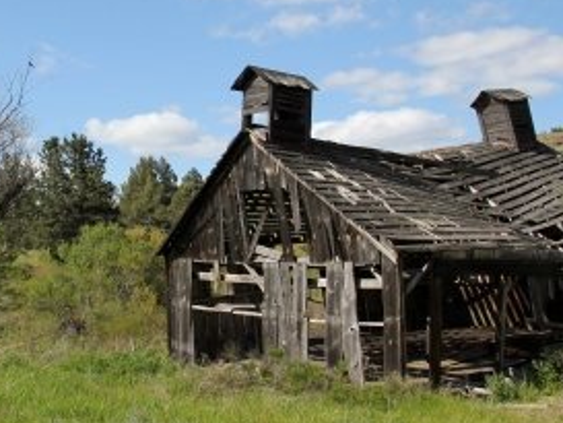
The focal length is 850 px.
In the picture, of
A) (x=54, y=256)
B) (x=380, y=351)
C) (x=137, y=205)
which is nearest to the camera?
(x=380, y=351)

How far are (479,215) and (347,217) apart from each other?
556 cm

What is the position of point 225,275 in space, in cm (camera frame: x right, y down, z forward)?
(-132, 149, 1991)

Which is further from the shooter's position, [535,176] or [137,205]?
[137,205]

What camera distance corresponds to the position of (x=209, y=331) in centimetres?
2035

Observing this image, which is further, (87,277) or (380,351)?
(87,277)

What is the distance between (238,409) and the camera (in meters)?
11.5

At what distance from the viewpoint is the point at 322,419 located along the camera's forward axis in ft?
37.3

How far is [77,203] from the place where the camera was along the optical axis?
46.9 meters

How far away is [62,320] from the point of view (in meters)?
27.1

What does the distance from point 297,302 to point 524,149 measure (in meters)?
11.2

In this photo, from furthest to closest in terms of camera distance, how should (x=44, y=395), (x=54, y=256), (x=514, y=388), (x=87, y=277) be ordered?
(x=54, y=256) → (x=87, y=277) → (x=514, y=388) → (x=44, y=395)

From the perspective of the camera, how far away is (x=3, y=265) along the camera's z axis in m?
21.7

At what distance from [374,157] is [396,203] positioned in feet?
11.9

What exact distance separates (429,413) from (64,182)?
37248 mm

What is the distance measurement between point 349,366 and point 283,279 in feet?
9.04

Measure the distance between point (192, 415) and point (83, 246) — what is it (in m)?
17.5

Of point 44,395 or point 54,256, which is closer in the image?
point 44,395

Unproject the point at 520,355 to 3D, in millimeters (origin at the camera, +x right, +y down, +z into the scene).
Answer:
(5115, 3124, 19956)

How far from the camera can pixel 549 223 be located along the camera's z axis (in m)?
20.9

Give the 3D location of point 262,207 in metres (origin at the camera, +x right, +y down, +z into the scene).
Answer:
(-0.46, -0.10, 19.85)

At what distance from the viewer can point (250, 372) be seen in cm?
1495

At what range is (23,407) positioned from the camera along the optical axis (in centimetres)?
1008
